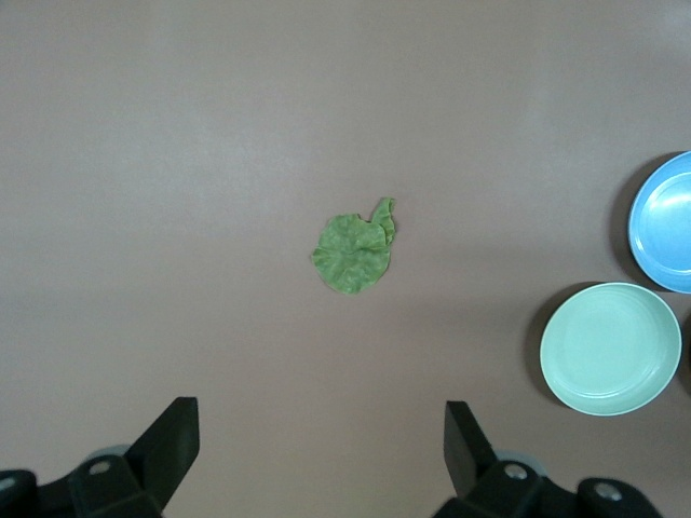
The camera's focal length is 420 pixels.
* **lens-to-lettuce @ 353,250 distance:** 0.601 metres
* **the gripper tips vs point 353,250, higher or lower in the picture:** lower
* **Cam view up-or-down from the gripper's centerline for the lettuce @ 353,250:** up
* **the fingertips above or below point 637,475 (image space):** above
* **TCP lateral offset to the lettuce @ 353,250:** right: 0.016 metres
